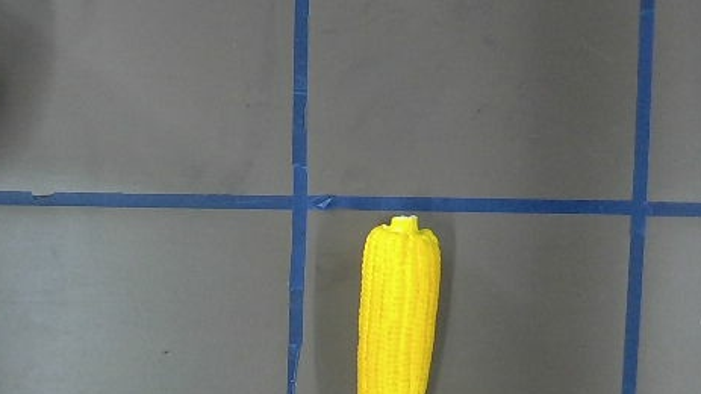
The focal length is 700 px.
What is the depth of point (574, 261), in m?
0.493
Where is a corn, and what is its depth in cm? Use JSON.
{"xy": [403, 256], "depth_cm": 45.2}
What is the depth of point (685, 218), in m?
0.489
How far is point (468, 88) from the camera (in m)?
0.488
